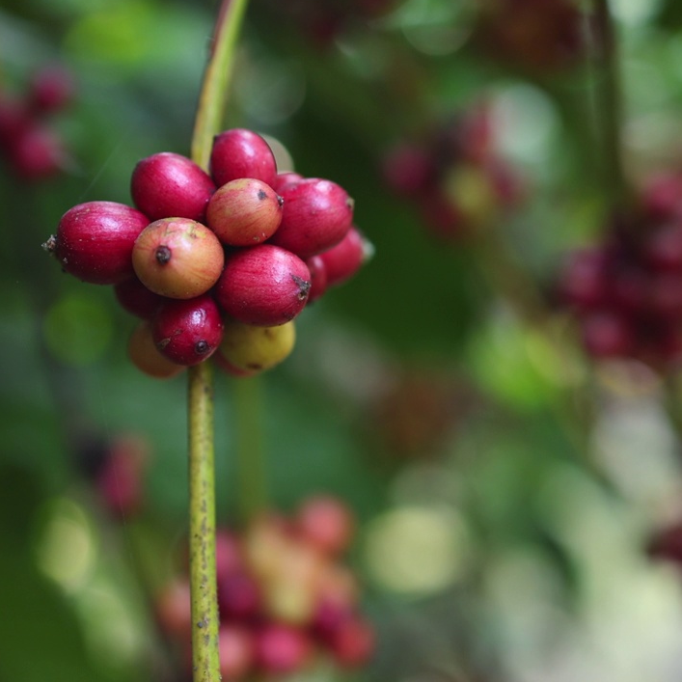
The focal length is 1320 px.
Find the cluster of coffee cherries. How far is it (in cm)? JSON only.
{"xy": [215, 256], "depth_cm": 17.6}
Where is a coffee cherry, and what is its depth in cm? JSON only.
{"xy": [96, 241], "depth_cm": 17.4}
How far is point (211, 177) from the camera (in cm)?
18.2
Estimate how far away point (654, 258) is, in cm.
33.0
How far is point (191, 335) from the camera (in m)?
0.171
